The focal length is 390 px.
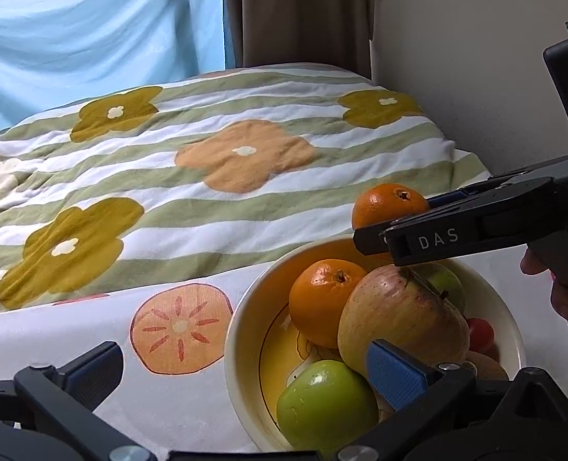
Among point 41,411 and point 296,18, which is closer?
point 41,411

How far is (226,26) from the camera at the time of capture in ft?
4.25

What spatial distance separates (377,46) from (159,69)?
82.7 cm

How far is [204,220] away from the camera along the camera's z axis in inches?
25.43

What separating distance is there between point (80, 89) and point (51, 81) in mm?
129

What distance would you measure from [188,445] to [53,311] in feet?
0.58

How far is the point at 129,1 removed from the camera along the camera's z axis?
1.16 metres

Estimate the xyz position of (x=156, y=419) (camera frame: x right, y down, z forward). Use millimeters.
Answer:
(-82, 124, 223)

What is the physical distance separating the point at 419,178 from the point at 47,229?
0.73 metres

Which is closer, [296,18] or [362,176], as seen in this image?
[362,176]

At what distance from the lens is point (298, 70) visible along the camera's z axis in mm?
1175

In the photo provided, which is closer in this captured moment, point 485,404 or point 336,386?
point 485,404

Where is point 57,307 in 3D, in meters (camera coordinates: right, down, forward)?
(-0.198, 0.066, 0.295)

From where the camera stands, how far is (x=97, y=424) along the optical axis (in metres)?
0.07

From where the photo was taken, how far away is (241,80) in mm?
1081

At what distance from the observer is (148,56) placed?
1.32 metres

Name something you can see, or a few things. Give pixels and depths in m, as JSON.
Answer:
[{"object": "wall", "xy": [511, 27], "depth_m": 0.701}, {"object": "bowl", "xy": [246, 312], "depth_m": 0.251}, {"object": "green apple", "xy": [326, 403], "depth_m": 0.182}, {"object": "printed cloth", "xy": [43, 338], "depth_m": 0.266}]

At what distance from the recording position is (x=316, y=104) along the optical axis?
0.98 meters
